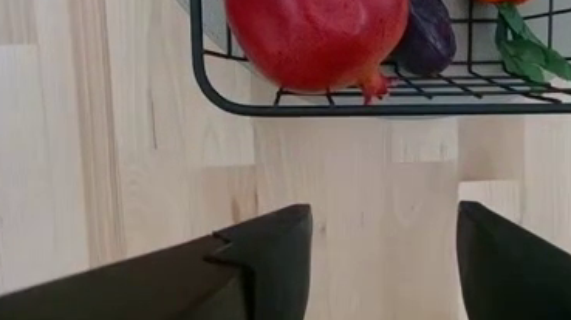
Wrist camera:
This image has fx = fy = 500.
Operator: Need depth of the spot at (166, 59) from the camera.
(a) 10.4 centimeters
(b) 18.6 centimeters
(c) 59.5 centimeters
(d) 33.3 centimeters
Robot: (d) 33.3 centimeters
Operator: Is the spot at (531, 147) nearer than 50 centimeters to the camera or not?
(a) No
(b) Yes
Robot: (b) Yes
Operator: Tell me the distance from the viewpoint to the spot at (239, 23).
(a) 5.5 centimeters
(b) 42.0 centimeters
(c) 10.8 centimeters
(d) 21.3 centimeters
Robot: (d) 21.3 centimeters
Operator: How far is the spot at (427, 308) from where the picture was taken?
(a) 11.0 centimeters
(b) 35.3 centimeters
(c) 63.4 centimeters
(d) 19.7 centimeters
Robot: (b) 35.3 centimeters
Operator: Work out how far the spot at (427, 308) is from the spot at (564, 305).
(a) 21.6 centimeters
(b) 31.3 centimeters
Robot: (b) 31.3 centimeters
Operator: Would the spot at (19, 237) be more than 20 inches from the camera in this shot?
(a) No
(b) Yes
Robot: (a) No
